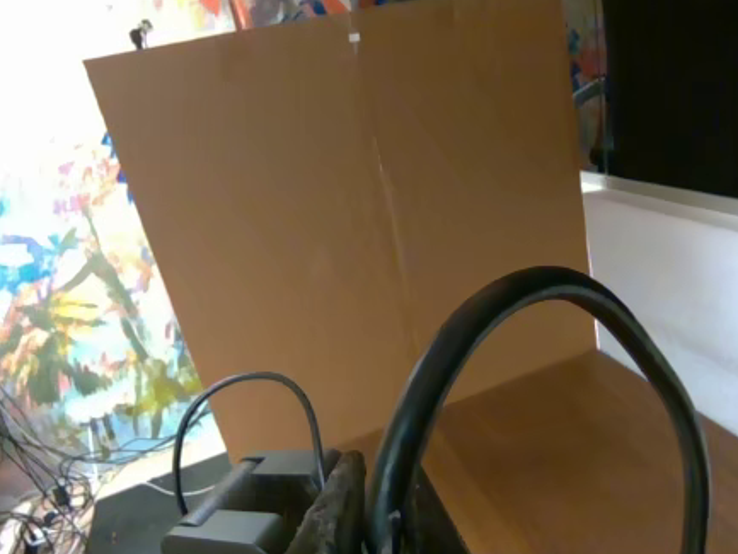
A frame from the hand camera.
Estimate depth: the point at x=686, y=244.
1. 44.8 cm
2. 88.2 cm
2
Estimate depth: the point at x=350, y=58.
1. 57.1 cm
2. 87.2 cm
2
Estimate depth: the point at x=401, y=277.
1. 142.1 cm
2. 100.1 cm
2
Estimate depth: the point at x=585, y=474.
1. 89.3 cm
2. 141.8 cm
1
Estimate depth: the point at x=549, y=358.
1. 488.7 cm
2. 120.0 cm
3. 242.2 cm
2
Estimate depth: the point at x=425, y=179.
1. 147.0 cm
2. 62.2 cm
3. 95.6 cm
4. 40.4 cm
3
